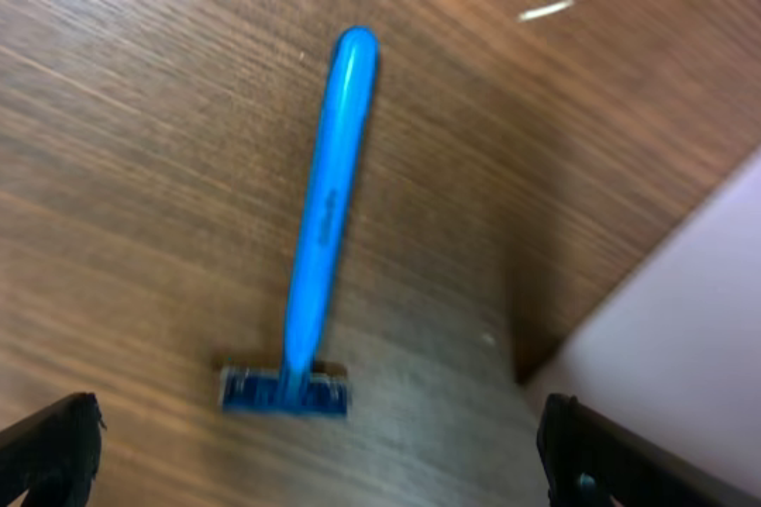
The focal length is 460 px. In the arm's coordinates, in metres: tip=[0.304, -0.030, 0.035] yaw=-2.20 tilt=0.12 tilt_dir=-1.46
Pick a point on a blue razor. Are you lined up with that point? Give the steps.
Blue razor: pixel (320, 241)
Spot straight below the gripper: (307, 329)
Gap right in the picture ≈ 0.003 m
Gap up in the picture ≈ 0.026 m
Picture right, in the arm's axes = (cos(yaw), sin(yaw)) = (cos(-2.20), sin(-2.20)) = (-0.589, -0.808)
Picture up, in the arm's axes = (-sin(yaw), cos(yaw)) = (0.808, -0.589)
Move = gap right · picture right + gap up · picture up = 0.003 · (-0.589, -0.808) + 0.026 · (0.808, -0.589) = (0.019, -0.018) m
Goal = tip + move = (0.304, -0.030) + (0.019, -0.018) = (0.323, -0.048) m
Distance to move = √(0.019² + (-0.018)²) = 0.026 m
Lined up (within 0.02 m)? 0.026 ≥ 0.02, so no
